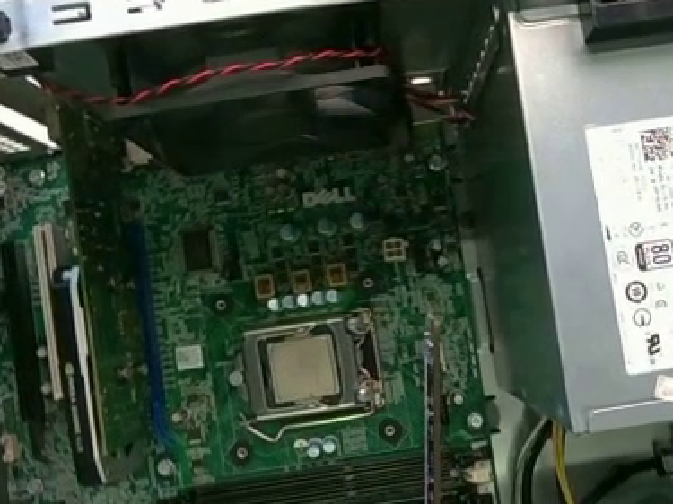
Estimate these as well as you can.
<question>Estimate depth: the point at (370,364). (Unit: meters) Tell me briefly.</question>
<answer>Estimated at 0.354 metres.</answer>
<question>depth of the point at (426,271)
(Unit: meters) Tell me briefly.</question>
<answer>Around 0.359 metres.</answer>
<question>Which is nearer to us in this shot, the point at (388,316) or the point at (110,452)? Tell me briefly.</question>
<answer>The point at (110,452) is closest.</answer>
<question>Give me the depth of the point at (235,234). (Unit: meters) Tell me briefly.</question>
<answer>It's about 0.367 metres away.</answer>
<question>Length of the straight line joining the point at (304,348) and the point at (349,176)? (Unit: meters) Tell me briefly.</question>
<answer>0.090 metres</answer>
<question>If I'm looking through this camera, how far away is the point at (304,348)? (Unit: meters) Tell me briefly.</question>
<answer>0.354 metres, roughly.</answer>
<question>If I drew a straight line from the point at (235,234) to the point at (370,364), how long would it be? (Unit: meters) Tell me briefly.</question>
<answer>They're about 0.095 metres apart.</answer>
